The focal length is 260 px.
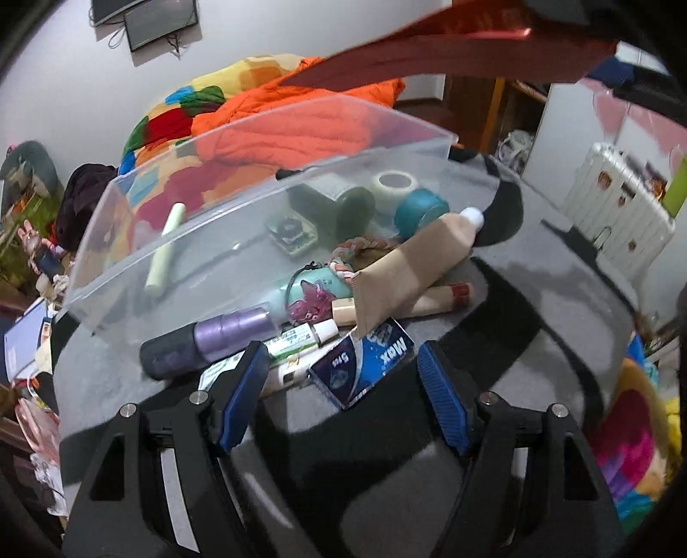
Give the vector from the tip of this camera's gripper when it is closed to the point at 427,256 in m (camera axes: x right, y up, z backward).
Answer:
(0.045, 0.046, -0.005)

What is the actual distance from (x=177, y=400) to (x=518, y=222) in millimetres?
299

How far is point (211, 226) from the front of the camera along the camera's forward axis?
4.28 inches

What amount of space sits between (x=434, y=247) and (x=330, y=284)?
0.063 meters

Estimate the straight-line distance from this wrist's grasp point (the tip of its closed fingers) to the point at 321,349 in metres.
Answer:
0.012

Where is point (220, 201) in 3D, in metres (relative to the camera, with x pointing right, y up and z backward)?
(-0.128, 0.078, -0.244)

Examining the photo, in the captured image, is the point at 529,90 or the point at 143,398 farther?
the point at 529,90

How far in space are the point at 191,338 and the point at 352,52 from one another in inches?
5.85

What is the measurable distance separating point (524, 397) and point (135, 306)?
21.7 cm

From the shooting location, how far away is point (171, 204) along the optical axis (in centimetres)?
21.8

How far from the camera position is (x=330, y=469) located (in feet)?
0.324

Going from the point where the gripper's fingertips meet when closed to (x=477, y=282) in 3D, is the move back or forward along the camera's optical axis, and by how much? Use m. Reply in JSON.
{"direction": "forward", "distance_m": 0.031}

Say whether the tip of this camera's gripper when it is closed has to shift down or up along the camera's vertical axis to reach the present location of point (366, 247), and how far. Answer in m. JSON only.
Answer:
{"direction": "up", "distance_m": 0.054}

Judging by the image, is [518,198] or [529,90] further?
[529,90]

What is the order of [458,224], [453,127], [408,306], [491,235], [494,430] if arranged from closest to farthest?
[494,430], [408,306], [458,224], [491,235], [453,127]

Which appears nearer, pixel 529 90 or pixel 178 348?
pixel 178 348

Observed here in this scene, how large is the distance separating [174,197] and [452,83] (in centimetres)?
245.2

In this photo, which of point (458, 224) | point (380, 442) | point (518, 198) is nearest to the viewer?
point (380, 442)

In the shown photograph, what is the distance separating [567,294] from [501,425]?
0.527 feet

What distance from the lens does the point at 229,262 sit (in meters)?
0.129

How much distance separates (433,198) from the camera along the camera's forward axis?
16.6cm

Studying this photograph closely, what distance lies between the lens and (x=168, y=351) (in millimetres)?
116

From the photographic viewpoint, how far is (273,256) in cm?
14.5

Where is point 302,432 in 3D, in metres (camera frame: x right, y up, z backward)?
(-0.020, -0.076, -0.112)

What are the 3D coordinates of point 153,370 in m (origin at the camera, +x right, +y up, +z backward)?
(-0.107, -0.053, -0.113)

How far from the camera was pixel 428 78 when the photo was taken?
177.2cm

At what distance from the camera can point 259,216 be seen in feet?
0.395
